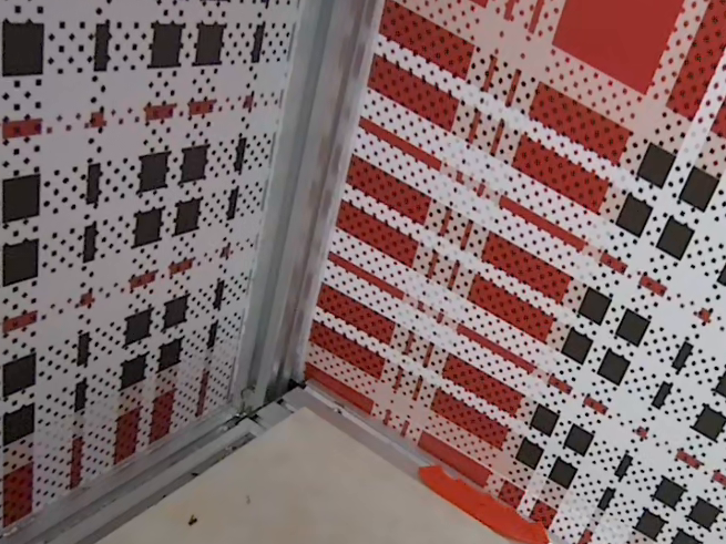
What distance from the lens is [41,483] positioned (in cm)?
53.5

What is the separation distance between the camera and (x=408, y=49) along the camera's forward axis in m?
0.539

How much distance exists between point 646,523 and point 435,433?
0.189 meters

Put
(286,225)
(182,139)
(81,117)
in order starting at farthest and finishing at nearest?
(286,225)
(182,139)
(81,117)

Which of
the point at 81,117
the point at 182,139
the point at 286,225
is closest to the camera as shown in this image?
the point at 81,117

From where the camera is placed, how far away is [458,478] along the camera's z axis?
2.020 feet

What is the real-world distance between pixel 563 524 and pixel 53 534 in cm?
35.8

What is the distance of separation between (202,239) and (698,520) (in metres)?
0.402

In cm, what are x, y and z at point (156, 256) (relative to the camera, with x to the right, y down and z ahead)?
(-12.1, -0.4, 52.8)

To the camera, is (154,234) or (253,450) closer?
(154,234)

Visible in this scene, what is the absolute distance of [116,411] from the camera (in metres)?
0.563

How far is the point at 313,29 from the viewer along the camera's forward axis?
533 millimetres

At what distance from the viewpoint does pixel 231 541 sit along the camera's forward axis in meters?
0.486

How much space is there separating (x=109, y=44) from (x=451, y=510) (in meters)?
0.343

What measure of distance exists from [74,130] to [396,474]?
29.2 cm

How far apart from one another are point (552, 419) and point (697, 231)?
18.1 cm

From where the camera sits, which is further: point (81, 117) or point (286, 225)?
point (286, 225)

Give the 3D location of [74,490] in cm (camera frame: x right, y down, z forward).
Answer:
(-18.7, 14.3, 55.9)

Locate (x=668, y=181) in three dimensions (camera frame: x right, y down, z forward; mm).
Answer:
(195, -55, 460)

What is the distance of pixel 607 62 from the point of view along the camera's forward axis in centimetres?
46.4

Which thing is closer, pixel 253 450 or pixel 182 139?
pixel 182 139

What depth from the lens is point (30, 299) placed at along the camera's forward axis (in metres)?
0.464

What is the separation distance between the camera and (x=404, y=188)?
57.1cm
